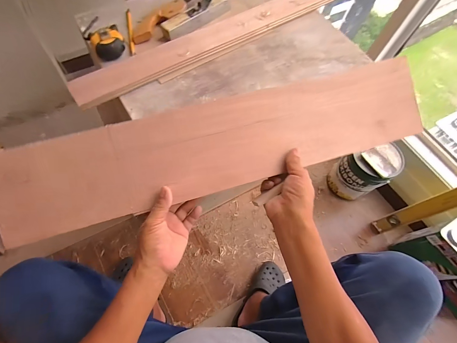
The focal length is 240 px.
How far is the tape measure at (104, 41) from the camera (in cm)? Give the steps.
Opposite edges: (98, 29), (118, 59)
Real size across the line of sight ~ 8.4 cm
Apparent size = sqrt((118 - 98)**2 + (59 - 29)**2) = 36 px
Depth = focal length * real size / apparent size = 240 * 8.4 / 36 = 56.0 cm
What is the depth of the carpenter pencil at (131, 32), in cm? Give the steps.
Opposite edges: (128, 9), (132, 55)
Real size across the line of sight ~ 11.9 cm
Apparent size = sqrt((132 - 128)**2 + (55 - 9)**2) = 46 px
Depth = focal length * real size / apparent size = 240 * 11.9 / 46 = 62.1 cm
